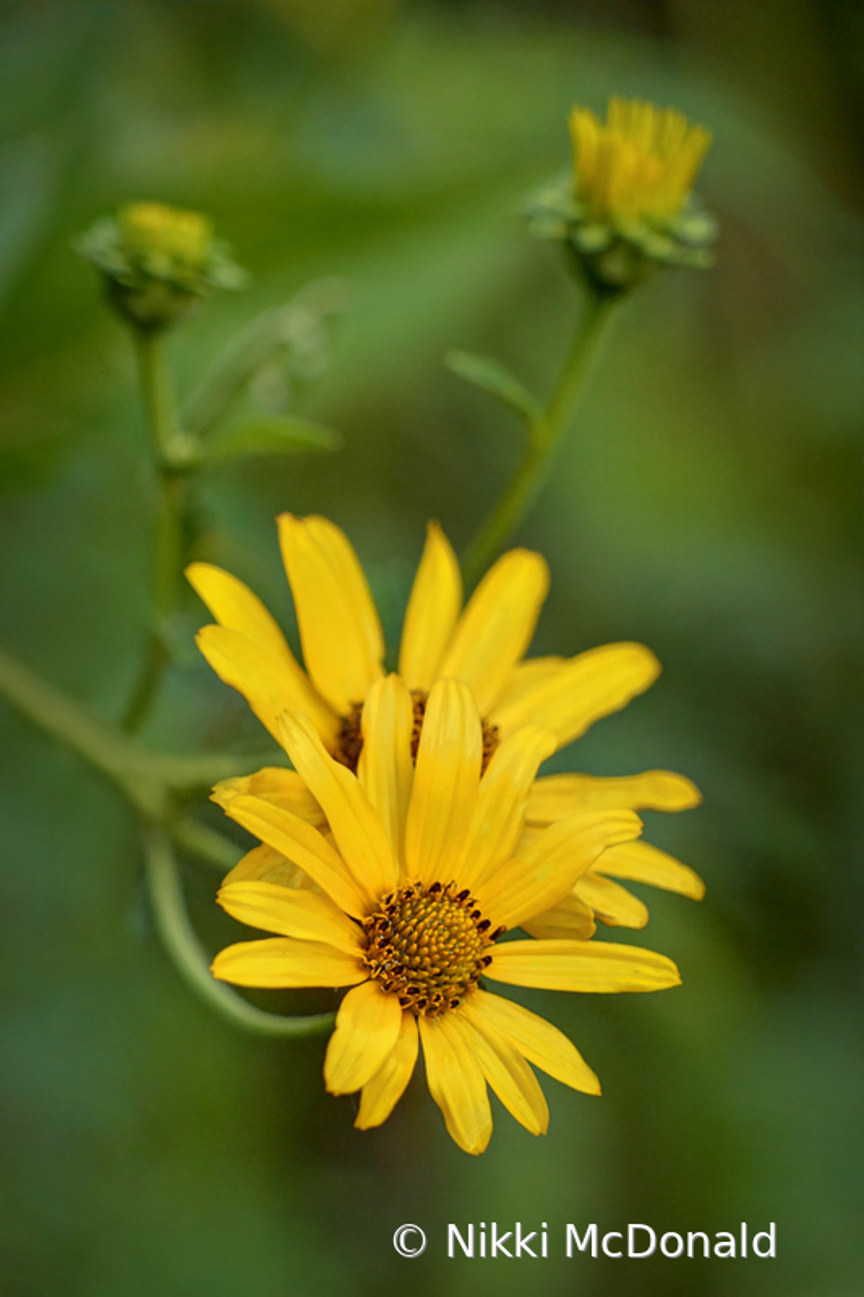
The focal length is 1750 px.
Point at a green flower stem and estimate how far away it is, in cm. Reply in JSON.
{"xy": [166, 514], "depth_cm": 23.4}
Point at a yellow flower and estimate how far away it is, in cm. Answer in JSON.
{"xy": [432, 660], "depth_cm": 22.2}
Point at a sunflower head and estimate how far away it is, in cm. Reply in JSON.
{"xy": [427, 907], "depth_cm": 20.0}
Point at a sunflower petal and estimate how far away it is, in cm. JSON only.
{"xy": [443, 783], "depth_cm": 19.6}
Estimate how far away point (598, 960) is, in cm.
18.9
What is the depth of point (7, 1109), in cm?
30.6
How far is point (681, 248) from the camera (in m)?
0.232
